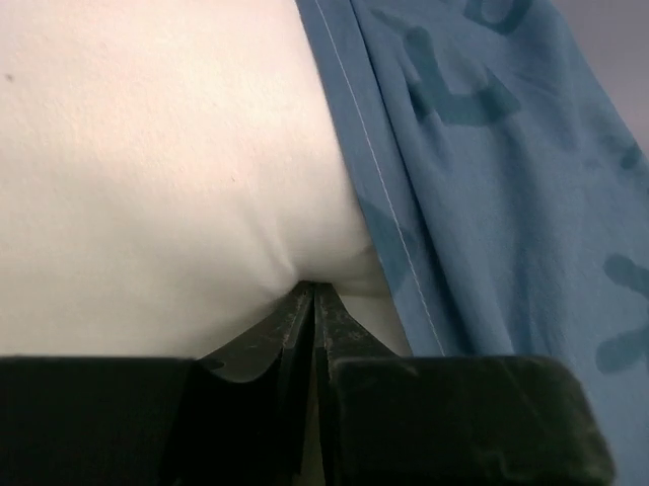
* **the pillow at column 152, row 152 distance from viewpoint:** 108 mm
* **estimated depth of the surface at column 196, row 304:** 121 mm
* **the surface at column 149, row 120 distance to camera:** 110 mm
